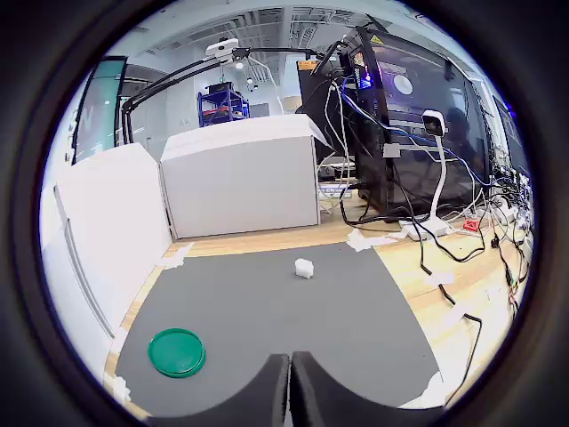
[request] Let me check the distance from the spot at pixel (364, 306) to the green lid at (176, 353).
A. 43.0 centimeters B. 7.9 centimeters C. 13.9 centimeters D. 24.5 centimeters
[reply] D.
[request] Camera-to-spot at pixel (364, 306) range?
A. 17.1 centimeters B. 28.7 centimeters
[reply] B.
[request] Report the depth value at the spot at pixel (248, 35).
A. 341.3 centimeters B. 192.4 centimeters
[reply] A.
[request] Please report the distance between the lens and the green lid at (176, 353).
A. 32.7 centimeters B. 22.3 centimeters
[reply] B.
